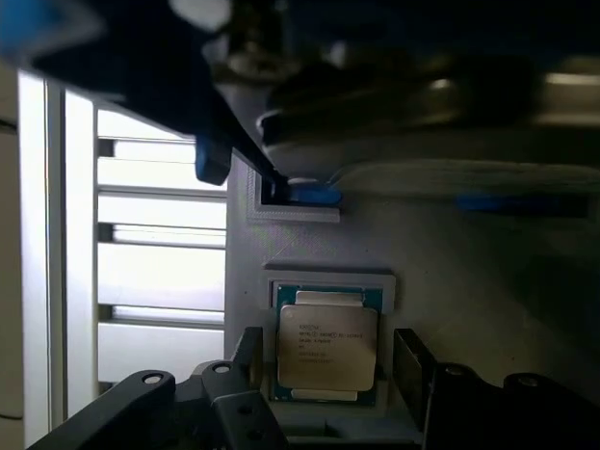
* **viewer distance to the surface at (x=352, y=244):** 16.8 centimeters
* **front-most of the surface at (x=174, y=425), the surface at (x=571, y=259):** The surface at (x=174, y=425)
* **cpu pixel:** (x=327, y=330)
